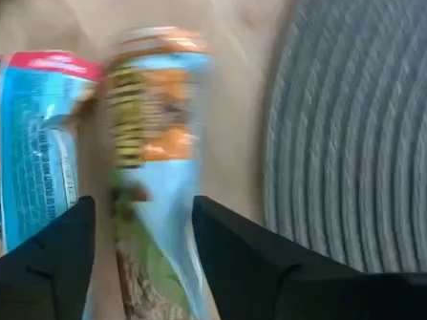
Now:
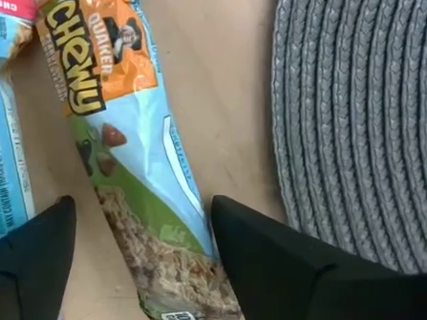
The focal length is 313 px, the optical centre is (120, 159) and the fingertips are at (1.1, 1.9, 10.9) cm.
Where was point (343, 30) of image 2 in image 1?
[337, 110]
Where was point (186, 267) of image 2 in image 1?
out of view
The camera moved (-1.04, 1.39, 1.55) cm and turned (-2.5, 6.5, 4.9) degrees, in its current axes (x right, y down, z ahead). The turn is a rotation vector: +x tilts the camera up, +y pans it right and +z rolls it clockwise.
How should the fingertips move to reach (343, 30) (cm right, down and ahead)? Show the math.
Same point in image 1: (337, 110)
Lens distortion: small
Corrected for the turn = (337, 110) rotated by (2.5, -6.5, -4.9) degrees = (285, 84)
Shift in x = 285 - 343 = -58 px
Pixels from centre = 285 - 120 = 165 px
Depth = (focal length × move right - pixels from centre × move ahead) / shift = (313 × (-1.04) - 165 × 1.55) / (-58) = (-325.52 - 255.75) / (-58) = -581.27 / (-58) = 10.0 cm
Right of the camera = (x - centre x) × depth / focal length = (343 - 120) × 10.0 / 313 = 7.1 cm
Down from the camera = (y - centre y) × depth / focal length = (30 - 159) × 10.0 / 313 = -4.1 cm
Offset = (right, down, depth) - fingertips = (7.1, -4.1, 10.0) - (1.1, 1.9, 10.9) = (6.0, -6.0, -0.9) cm
Between the fingers? no
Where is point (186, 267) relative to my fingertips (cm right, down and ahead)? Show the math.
Same point in image 1: out of view, so can't triangulate
Depth by eye ≈ 9.4 cm
Right of the camera = (x - centre x) × depth / focal length = (186 - 120) × 9.4 / 313 = 2.0 cm
Down from the camera = (y - centre y) × depth / focal length = (267 - 159) × 9.4 / 313 = 3.2 cm
Offset = (right, down, depth) - fingertips = (2.0, 3.2, 9.4) - (1.1, 1.9, 10.9) = (0.9, 1.3, -1.5) cm
Between the fingers? yes
